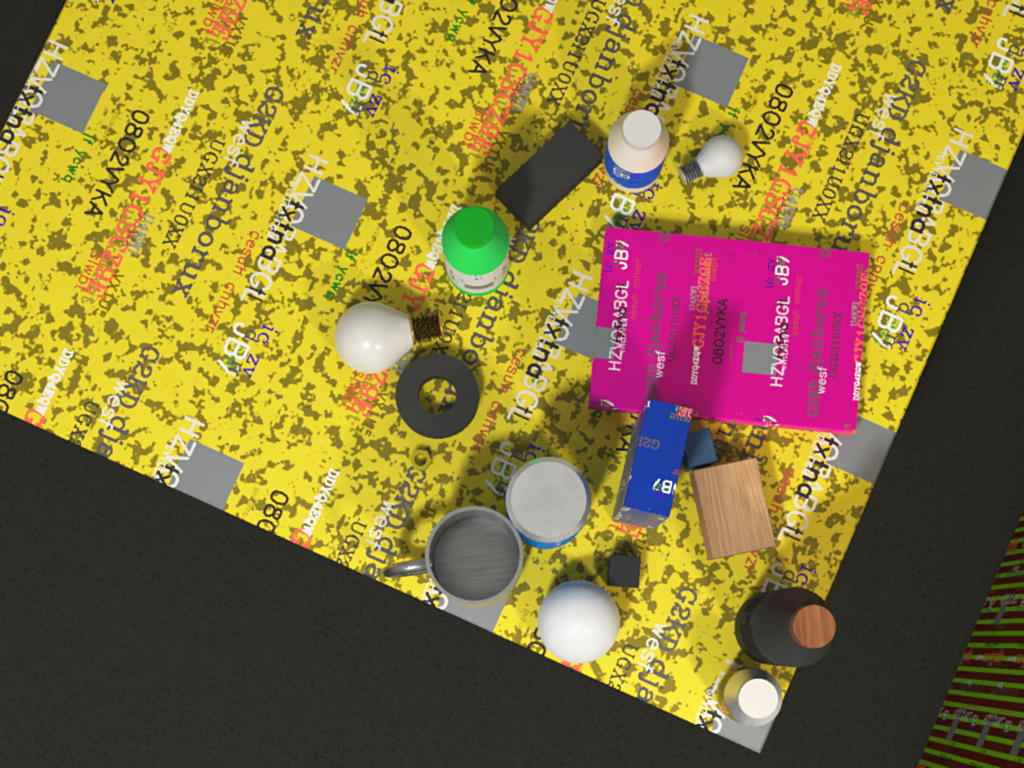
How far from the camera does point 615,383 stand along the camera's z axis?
5.211 ft

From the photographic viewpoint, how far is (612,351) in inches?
62.67

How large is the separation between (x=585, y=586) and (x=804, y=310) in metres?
0.295

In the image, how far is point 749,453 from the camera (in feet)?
5.260

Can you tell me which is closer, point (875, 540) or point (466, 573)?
point (466, 573)

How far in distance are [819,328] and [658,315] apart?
0.438ft

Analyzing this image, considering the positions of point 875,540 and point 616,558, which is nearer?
point 616,558

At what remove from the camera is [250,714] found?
246.6 centimetres

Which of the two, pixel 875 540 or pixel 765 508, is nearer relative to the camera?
pixel 765 508

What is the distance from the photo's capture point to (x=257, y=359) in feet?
5.293

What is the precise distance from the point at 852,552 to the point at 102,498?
3.201ft

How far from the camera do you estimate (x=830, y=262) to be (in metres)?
1.602

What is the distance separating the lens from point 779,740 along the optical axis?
8.078ft

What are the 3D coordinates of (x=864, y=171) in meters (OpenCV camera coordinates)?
(0.299, -0.180, 1.634)

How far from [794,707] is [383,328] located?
3.671 ft

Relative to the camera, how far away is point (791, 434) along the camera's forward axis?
1.605 meters

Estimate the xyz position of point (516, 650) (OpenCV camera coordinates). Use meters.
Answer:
(0.006, 0.343, 2.477)
